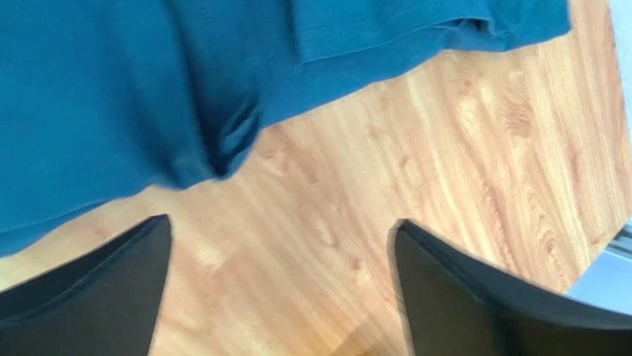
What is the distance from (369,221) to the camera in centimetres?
33.9

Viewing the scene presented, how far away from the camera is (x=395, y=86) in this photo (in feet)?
1.05

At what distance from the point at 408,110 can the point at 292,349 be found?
0.19 metres

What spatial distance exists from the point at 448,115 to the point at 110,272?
30.3 cm

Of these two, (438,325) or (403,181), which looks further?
(403,181)

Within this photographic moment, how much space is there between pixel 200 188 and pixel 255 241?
53mm

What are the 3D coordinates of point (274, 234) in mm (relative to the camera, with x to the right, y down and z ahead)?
(-28, 37, 296)

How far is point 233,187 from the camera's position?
27.0 centimetres

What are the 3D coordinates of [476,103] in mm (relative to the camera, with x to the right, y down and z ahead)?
(125, -59, 368)

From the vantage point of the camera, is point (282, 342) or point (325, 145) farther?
point (282, 342)

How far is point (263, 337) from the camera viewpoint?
31.2cm

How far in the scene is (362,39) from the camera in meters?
0.27

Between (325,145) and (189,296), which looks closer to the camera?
(189,296)

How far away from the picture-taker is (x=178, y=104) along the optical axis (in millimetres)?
230

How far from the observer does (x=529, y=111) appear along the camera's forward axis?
0.41 m

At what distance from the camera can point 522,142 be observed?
413 millimetres

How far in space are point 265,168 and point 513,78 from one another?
232mm
